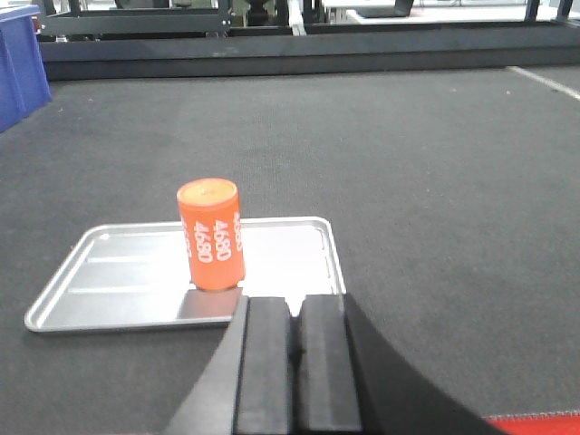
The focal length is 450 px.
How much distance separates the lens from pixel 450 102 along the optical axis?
81.0 cm

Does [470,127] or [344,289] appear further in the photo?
[470,127]

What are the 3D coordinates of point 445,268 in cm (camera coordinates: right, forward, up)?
(13.4, 39.0, -5.7)

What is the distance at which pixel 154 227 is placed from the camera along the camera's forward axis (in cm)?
44.5

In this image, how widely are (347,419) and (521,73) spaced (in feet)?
3.523

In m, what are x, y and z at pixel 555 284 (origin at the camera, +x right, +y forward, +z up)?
(0.217, 0.371, -0.067)

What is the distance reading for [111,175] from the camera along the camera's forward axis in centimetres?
57.1

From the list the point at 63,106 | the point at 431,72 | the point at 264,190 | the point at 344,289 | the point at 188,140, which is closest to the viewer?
the point at 344,289

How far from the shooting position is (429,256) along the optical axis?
1.335ft

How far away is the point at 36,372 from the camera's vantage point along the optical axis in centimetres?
29.9

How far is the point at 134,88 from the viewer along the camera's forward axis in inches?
37.12

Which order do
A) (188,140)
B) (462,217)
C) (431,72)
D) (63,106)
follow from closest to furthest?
1. (462,217)
2. (188,140)
3. (63,106)
4. (431,72)

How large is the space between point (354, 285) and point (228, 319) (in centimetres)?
10.8

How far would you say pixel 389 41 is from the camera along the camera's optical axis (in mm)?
994

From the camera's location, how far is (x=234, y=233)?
35.2cm

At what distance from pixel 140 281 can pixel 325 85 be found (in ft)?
2.177

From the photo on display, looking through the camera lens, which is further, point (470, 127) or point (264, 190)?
point (470, 127)

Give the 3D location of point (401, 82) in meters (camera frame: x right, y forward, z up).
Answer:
(0.232, 0.938, 0.251)

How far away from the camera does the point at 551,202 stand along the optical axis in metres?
0.491

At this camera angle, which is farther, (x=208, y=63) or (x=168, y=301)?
(x=208, y=63)

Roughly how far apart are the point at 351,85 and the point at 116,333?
2.397ft

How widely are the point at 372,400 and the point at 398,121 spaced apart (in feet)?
2.285

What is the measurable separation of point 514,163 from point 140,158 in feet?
1.620
